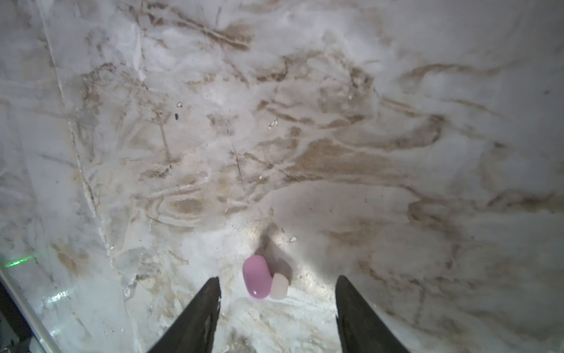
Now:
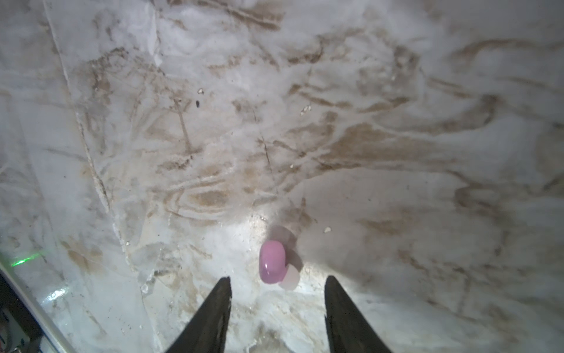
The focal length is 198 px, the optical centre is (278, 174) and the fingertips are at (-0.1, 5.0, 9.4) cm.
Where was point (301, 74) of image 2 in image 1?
[269, 92]
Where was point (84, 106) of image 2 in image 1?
[76, 116]
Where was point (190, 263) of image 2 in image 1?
[168, 268]
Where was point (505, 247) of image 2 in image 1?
[455, 260]
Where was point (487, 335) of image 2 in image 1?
[442, 347]
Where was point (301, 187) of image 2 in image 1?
[269, 197]
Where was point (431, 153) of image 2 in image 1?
[386, 168]
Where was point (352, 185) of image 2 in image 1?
[315, 197]
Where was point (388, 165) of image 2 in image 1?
[347, 178]
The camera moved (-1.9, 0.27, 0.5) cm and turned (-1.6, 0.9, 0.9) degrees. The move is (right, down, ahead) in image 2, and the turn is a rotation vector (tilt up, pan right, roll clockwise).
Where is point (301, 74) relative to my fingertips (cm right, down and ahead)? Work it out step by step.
In image 1: (269, 92)
Lens distortion: small
Corrected for the turn = (269, 92) rotated by (1.6, -0.9, -0.9) degrees = (264, 86)
Parallax in x = 264 - 301 = -37 px
Pixels from centre = 264 - 278 = -14 px
Depth = (focal length * move right - pixels from centre * move ahead) / parallax = (198 * (-1.9) - (-14) * 0.5) / (-37) = (-376.2 - (-7)) / (-37) = -369.2 / (-37) = 10.0 cm
Right of the camera: about 1.2 cm
Down from the camera: about -4.7 cm
Offset = (right, down, depth) - fingertips = (1.2, -4.7, 10.0) - (-0.1, 5.0, 9.4) = (1.3, -9.7, 0.6) cm
Between the fingers? no
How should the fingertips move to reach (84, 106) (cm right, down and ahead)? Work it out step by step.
In image 1: (76, 116)
Lens distortion: small
Corrected for the turn = (76, 116) rotated by (1.6, -0.9, -0.9) degrees = (67, 112)
Parallax in x = 67 - 84 = -17 px
Pixels from centre = 67 - 278 = -211 px
Depth = (focal length * move right - pixels from centre * move ahead) / parallax = (198 * (-1.9) - (-211) * 0.5) / (-17) = (-376.2 - (-105.5)) / (-17) = -270.7 / (-17) = 15.9 cm
Right of the camera: about -15.6 cm
Down from the camera: about -5.2 cm
Offset = (right, down, depth) - fingertips = (-15.6, -5.2, 15.9) - (-0.1, 5.0, 9.4) = (-15.5, -10.2, 6.5) cm
Between the fingers? no
